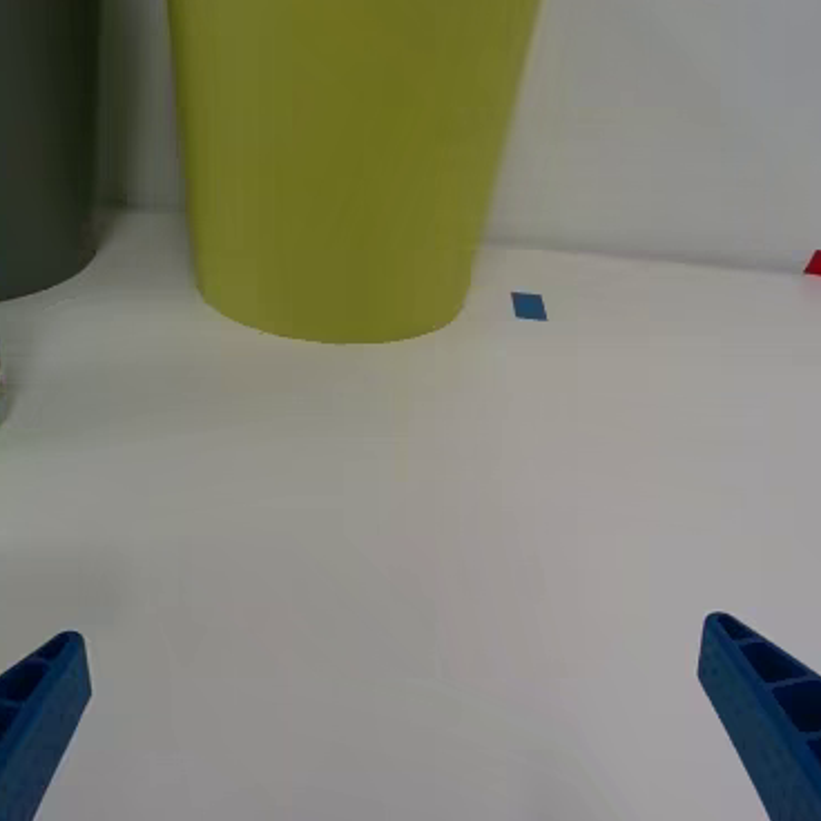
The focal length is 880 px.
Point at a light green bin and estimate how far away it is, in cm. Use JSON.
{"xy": [355, 70], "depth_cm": 37.5}
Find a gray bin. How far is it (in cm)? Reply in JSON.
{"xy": [1, 16], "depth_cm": 38.0}
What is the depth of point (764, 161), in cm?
58.7
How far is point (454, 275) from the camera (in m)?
0.467
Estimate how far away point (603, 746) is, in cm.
24.9
